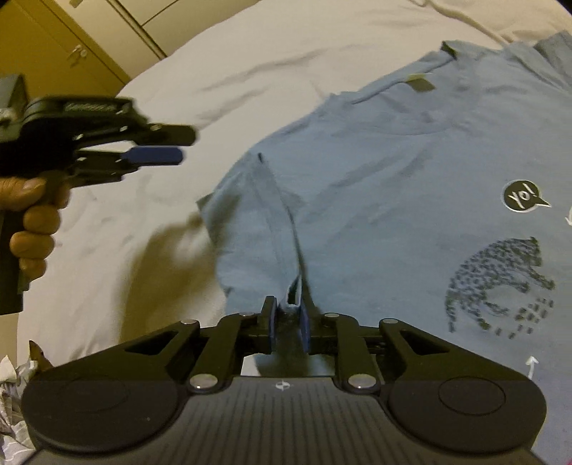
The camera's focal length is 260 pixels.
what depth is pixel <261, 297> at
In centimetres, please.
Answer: 16.7 cm.
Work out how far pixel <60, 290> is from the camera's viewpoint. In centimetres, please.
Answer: 38.7 cm.
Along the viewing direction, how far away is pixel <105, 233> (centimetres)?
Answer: 36.5 cm.
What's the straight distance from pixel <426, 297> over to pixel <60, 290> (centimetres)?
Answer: 58.6 cm.
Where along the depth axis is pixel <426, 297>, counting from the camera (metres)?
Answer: 0.127 m.
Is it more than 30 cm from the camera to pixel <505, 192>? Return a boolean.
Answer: False
